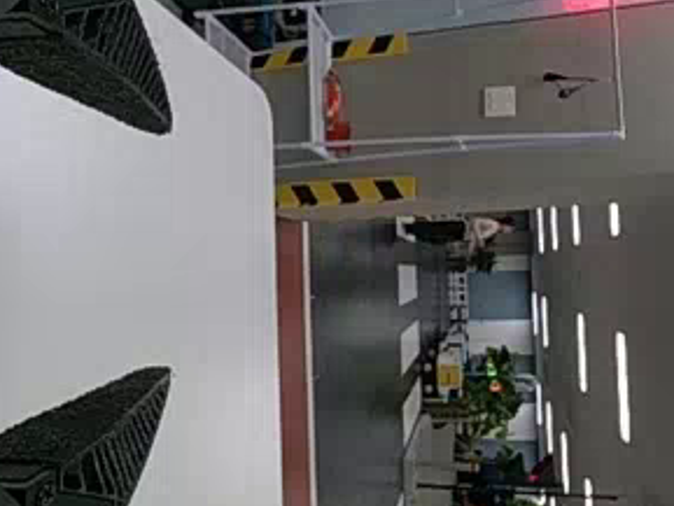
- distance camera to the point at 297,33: 7.7 feet.
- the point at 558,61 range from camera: 6.4 feet.
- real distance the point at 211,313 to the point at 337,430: 11.4 feet.
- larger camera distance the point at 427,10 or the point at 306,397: The point at 306,397.
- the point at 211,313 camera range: 1.6 feet.
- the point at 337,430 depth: 12.2 feet.
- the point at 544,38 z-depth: 6.5 feet.
